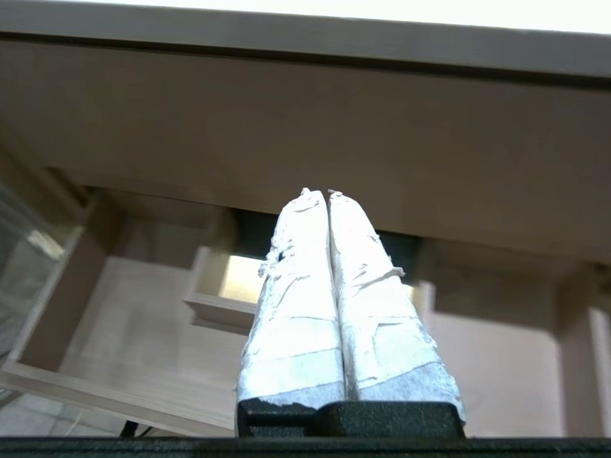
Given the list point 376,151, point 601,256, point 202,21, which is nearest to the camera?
point 202,21

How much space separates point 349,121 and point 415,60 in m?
0.12

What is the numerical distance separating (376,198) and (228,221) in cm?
32.5

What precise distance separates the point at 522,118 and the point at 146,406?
0.56 m

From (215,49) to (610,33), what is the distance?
1.076ft

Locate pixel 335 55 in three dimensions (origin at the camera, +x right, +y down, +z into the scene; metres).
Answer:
(0.026, -0.152, 0.365)

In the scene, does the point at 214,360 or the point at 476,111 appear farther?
the point at 214,360

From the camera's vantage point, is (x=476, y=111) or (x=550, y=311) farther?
(x=550, y=311)

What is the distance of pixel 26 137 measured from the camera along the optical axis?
613 mm

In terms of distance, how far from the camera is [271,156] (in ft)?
1.77

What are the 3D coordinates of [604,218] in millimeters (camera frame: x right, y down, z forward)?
(369, -13, 525)

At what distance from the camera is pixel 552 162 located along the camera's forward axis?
1.497ft

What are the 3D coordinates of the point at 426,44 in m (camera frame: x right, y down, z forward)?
(0.098, -0.150, 0.341)

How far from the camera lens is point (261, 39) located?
36.3 centimetres

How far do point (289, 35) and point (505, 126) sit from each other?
0.23 m

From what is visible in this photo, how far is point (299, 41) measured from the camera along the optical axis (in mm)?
359

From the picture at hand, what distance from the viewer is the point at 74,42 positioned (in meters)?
0.43

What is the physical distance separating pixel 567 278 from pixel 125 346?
2.637 ft

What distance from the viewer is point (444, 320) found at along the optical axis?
0.76 meters

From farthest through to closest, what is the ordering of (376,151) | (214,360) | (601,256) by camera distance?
(214,360)
(601,256)
(376,151)

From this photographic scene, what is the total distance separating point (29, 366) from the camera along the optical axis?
2.099 ft

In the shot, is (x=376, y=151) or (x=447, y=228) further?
(x=447, y=228)

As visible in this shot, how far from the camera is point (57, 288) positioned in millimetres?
709
